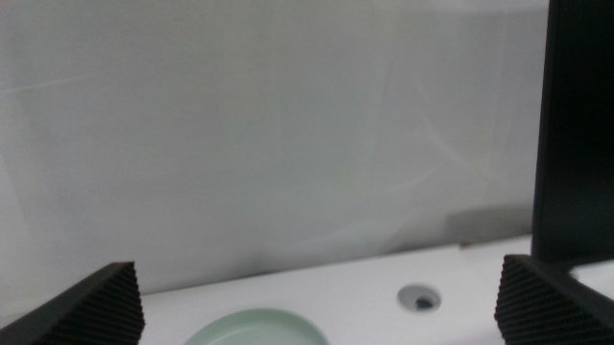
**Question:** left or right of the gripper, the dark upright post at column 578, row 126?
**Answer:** right

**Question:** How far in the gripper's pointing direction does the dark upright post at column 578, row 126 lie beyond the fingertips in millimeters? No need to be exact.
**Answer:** 301

